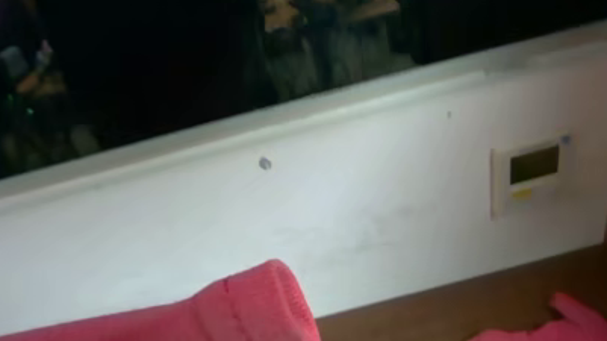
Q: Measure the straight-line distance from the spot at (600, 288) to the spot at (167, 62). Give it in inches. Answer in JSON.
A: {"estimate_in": 30.1}
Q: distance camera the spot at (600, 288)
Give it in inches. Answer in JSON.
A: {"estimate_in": 31.3}
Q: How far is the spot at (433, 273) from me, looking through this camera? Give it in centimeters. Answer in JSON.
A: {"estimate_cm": 86.1}
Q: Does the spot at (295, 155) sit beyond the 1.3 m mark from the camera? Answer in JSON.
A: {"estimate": false}
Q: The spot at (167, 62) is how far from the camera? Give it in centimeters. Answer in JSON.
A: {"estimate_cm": 65.4}
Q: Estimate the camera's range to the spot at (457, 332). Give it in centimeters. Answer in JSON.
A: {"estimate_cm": 78.4}
